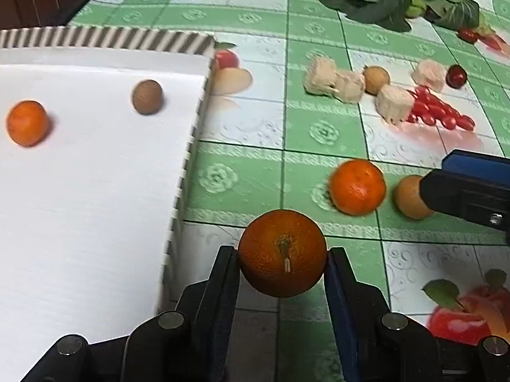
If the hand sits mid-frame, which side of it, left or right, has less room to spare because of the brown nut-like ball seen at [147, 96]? Left.
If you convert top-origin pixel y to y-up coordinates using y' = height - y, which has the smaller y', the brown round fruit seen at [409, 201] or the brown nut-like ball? The brown round fruit.
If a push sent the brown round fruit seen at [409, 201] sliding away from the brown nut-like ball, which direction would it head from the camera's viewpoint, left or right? Right.
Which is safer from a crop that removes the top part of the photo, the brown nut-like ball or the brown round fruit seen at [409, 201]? The brown round fruit.
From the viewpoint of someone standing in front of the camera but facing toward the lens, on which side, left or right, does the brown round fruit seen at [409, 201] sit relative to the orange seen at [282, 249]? Left.
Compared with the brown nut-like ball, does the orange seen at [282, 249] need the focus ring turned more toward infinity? No.
